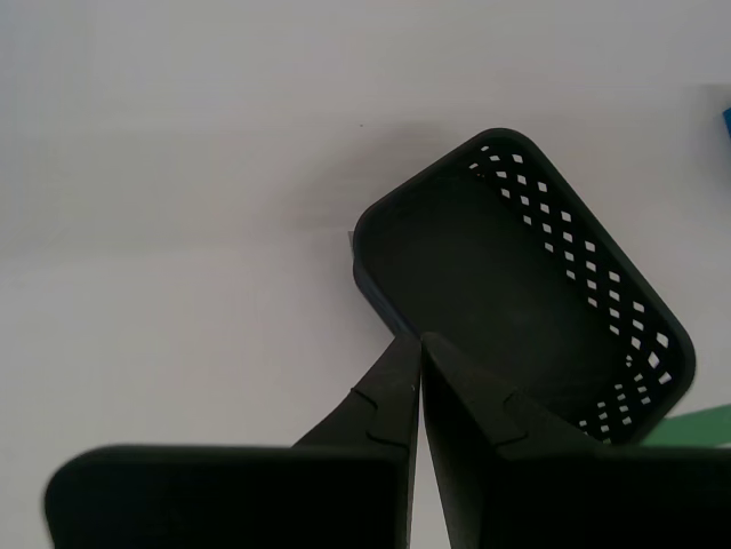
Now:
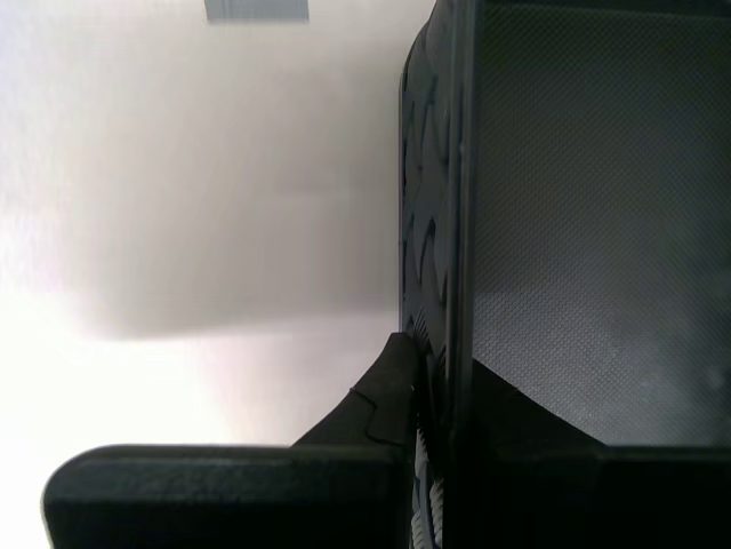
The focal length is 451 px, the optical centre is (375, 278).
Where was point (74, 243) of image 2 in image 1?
[307, 349]
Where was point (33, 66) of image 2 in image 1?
[299, 285]
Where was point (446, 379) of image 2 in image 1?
on the gripper
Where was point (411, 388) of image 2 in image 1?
on the gripper
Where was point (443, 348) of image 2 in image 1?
on the gripper
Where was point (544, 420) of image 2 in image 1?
on the gripper
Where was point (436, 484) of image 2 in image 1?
on the gripper
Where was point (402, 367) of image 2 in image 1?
on the gripper
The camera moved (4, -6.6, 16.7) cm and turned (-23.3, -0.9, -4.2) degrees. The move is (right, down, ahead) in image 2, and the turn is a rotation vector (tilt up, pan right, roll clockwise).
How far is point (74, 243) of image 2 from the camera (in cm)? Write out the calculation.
Same point in image 1: (307, 349)
Lens distortion: small
Corrected for the turn = (307, 349) rotated by (23.3, 0.9, 4.2) degrees = (315, 158)
Shift in x = 315 - 74 = 241 px
Pixels from centre = 315 - 375 = -60 px
Depth = (focal length × move right - pixels from centre × move ahead) / shift = (451 × 4 - (-60) × 16.7) / 241 = (1804 - (-1002)) / 241 = 2806 / 241 = 11.6 cm
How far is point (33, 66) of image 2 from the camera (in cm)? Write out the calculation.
Same point in image 1: (299, 285)
Lens distortion: small
Corrected for the turn = (299, 285) rotated by (23.3, 0.9, 4.2) degrees = (307, 86)
Shift in x = 307 - 33 = 274 px
Pixels from centre = 307 - 375 = -68 px
Depth = (focal length × move right - pixels from centre × move ahead) / shift = (451 × 4 - (-68) × 16.7) / 274 = (1804 - (-1135.6)) / 274 = 2939.6 / 274 = 10.7 cm
